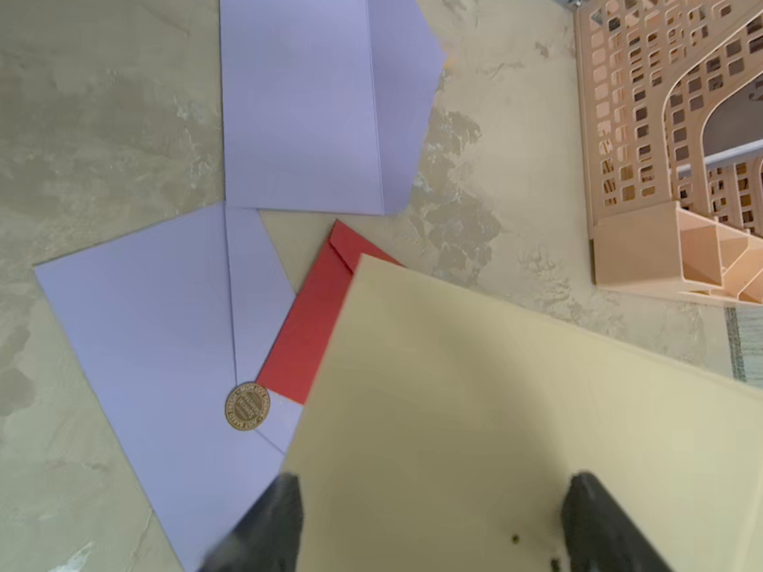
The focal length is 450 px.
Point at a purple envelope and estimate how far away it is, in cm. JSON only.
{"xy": [333, 56], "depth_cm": 32.4}
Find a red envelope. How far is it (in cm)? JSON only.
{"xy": [289, 369], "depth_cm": 27.1}
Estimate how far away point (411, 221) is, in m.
0.344
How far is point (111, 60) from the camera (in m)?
0.243
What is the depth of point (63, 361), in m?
0.211
